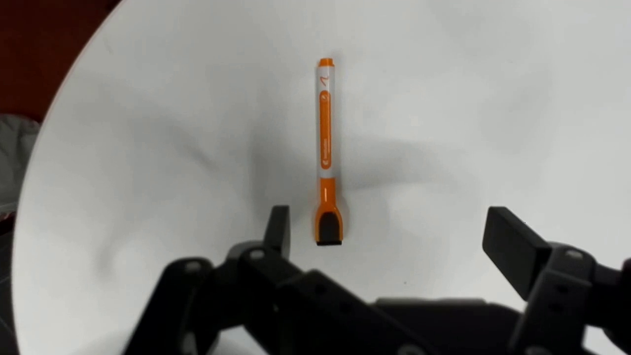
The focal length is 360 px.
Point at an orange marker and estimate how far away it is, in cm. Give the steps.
Pixel: (327, 215)
Edges: (328, 58), (328, 244)
Span in pixels = 244 − 58 = 186 px
Actual span ≈ 11.9 cm
Depth = focal length × actual span ÷ span in pixels = 360 × 11.9 ÷ 186 = 23.0 cm
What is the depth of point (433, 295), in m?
0.259
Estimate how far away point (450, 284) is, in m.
0.258
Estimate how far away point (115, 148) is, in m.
0.232
